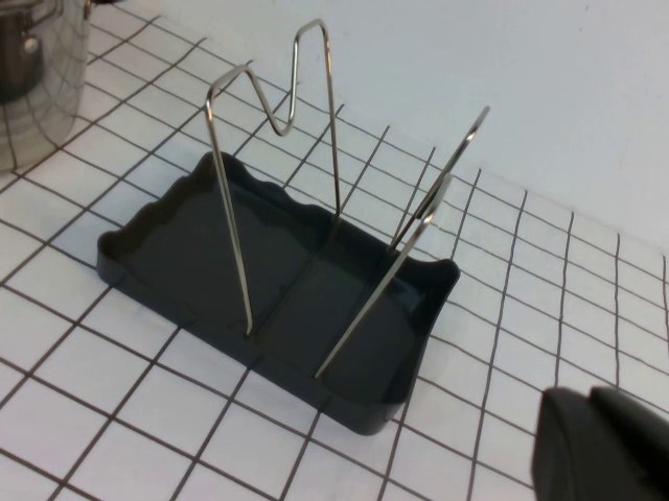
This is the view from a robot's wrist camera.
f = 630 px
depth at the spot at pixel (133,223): 405 millimetres
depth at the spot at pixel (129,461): 319 millimetres
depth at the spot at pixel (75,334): 356 millimetres
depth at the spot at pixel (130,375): 350 millimetres
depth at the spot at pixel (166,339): 373 millimetres
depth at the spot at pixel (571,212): 614 millimetres
